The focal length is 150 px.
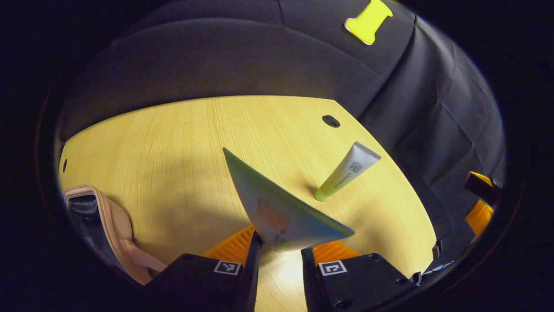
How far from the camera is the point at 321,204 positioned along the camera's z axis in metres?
0.224

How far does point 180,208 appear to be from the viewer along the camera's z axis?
16.2 centimetres

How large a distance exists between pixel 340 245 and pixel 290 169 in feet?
0.578

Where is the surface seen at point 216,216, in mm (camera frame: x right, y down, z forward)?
(-80, 89, 172)

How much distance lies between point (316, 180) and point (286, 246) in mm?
181

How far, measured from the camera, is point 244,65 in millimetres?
274

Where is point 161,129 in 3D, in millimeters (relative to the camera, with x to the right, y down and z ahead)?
(-231, -60, 232)

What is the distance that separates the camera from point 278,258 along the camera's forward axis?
5.92 inches

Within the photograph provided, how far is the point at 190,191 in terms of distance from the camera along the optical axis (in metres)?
0.183

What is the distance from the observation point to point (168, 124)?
244 mm

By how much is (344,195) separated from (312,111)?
276mm

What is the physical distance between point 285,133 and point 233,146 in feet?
0.376

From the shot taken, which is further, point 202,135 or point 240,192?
point 202,135

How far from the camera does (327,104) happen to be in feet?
1.520

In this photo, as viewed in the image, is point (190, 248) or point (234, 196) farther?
point (234, 196)

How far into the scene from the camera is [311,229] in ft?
0.179

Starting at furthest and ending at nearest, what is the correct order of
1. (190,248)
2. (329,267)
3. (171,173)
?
(171,173), (190,248), (329,267)

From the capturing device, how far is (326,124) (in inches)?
14.96

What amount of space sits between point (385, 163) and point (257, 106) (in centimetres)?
40.1

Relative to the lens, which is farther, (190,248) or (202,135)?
(202,135)

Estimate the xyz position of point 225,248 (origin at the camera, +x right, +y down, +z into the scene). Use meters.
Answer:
(-0.038, 0.076, 0.085)

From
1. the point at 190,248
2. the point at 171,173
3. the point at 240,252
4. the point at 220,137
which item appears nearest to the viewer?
the point at 240,252

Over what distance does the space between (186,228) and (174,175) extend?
0.092m
